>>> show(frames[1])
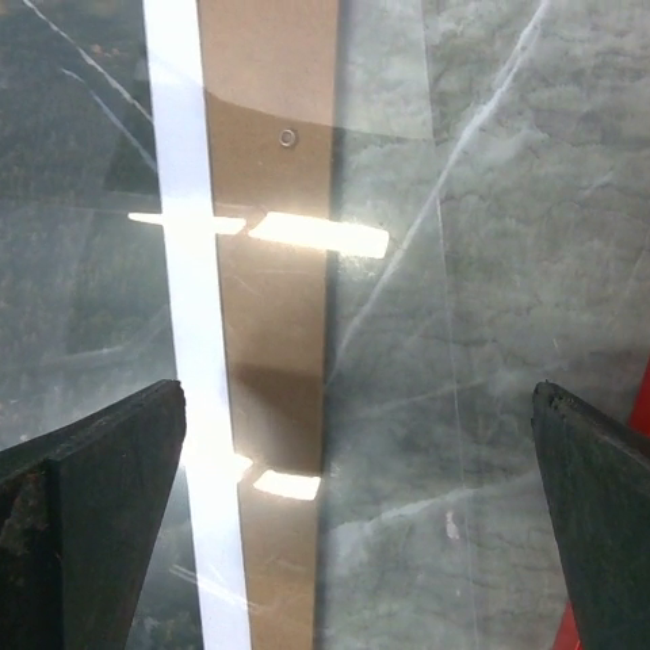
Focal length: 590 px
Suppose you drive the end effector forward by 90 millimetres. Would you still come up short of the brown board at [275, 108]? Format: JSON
{"value": false}

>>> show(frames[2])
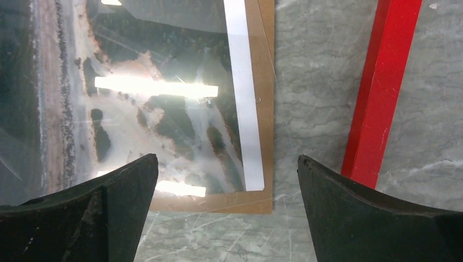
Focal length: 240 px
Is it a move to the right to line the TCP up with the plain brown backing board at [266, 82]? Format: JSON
{"value": true}

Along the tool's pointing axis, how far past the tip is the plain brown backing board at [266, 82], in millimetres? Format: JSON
{"value_mm": 69}

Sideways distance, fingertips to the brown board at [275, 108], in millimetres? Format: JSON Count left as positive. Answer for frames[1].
{"left_mm": 21}

